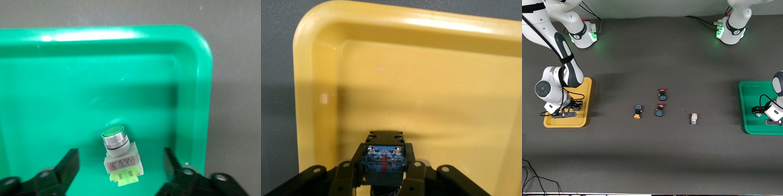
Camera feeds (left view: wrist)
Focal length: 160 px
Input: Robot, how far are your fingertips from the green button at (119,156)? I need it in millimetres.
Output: Around 9 millimetres, I'd say.
